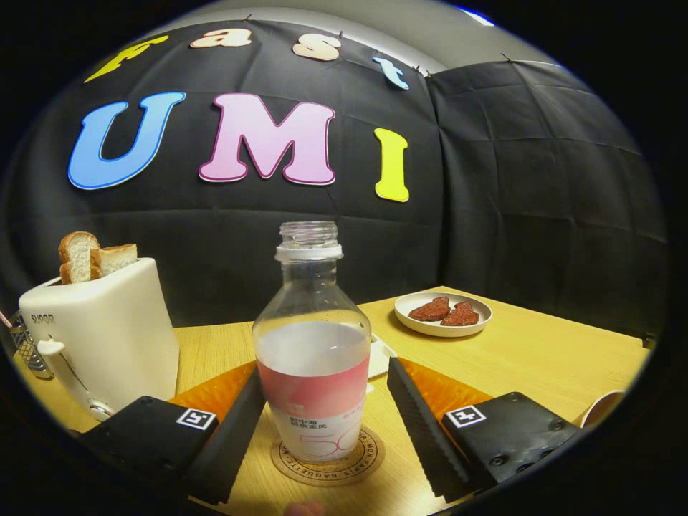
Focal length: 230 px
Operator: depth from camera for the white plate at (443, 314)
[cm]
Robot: 42.0 cm
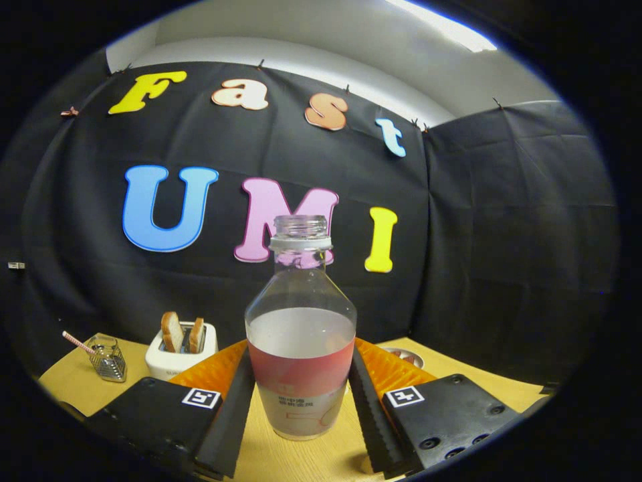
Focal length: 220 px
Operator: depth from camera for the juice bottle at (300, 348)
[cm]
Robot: 8.9 cm
